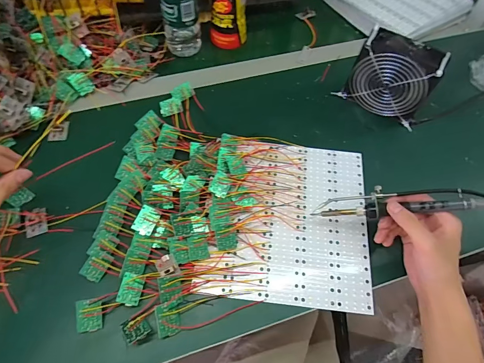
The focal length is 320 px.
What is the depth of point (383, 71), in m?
0.480
